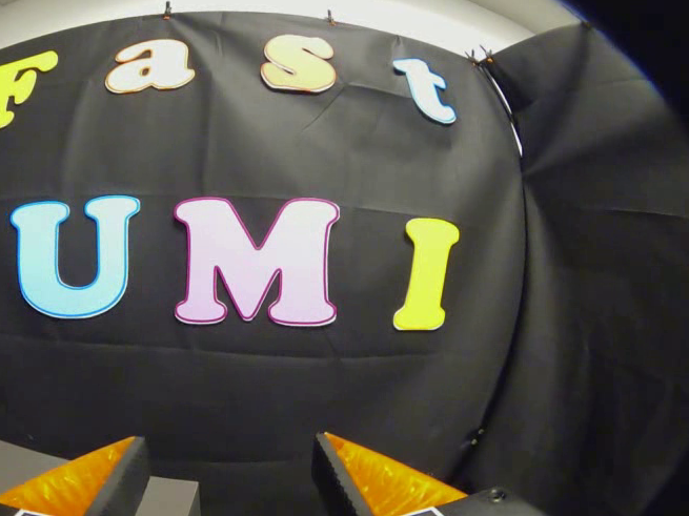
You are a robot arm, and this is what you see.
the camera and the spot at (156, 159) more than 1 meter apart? no
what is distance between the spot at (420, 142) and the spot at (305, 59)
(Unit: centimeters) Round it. roughly 39 centimeters
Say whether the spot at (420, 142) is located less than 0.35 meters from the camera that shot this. no
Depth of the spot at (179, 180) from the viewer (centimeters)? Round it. roughly 69 centimeters
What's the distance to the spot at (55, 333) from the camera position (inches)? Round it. roughly 22 inches
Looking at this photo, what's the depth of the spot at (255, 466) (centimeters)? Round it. roughly 68 centimeters
